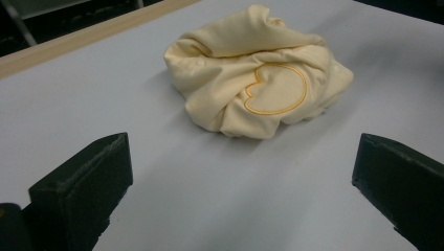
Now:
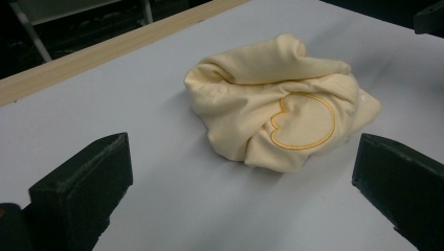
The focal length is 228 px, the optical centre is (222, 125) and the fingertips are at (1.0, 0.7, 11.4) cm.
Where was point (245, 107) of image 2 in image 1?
[220, 76]
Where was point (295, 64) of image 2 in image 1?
[266, 32]
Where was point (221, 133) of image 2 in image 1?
[197, 102]
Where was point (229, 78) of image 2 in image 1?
[207, 52]
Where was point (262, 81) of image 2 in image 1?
[237, 52]
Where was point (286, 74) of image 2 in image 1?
[259, 44]
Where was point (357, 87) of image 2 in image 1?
[330, 57]
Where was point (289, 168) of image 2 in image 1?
[263, 134]
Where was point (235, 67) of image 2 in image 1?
[210, 39]
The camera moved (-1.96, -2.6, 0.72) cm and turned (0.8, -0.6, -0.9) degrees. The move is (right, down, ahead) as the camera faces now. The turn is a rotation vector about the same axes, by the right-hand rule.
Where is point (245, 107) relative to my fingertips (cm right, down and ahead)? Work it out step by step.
Match in image 1: (220, 76)
Lens distortion: small
Corrected for the turn = (220, 76) rotated by (-0.8, 0.6, 0.9) degrees = (223, 79)
Disparity in y = 79 - 107 = -28 px
Pixels from centre = 79 - 125 = -46 px
Depth = (focal length · move down - pixels from centre · move ahead) / disparity = (228 · (-2.6) - (-46) · 0.72) / (-28) = (-592.8 - (-33.12)) / (-28) = -559.68 / (-28) = 20.0 cm
Right of the camera = (x - centre x) · depth / focal length = (245 - 222) · 20.0 / 228 = 2.0 cm
Down from the camera = (y - centre y) · depth / focal length = (107 - 125) · 20.0 / 228 = -1.6 cm
From the fingertips = (right, down, depth) - fingertips = (2.0, -1.6, 20.0) - (1.0, 0.7, 11.4) = (1.0, -2.3, 8.6) cm
Would closing now pinch that exact spot? no
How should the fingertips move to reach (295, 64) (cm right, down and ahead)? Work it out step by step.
Match in image 1: (266, 32)
Lens distortion: small
Corrected for the turn = (266, 32) rotated by (-0.8, 0.6, 0.9) degrees = (270, 36)
Disparity in y = 36 - 64 = -28 px
Pixels from centre = 36 - 125 = -89 px
Depth = (focal length · move down - pixels from centre · move ahead) / disparity = (228 · (-2.6) - (-89) · 0.72) / (-28) = (-592.8 - (-64.08)) / (-28) = -528.72 / (-28) = 18.9 cm
Right of the camera = (x - centre x) · depth / focal length = (295 - 222) · 18.9 / 228 = 6.1 cm
Down from the camera = (y - centre y) · depth / focal length = (64 - 125) · 18.9 / 228 = -5.1 cm
From the fingertips = (right, down, depth) - fingertips = (6.1, -5.1, 18.9) - (1.0, 0.7, 11.4) = (5.1, -5.8, 7.5) cm
Would closing now pinch that exact spot? no
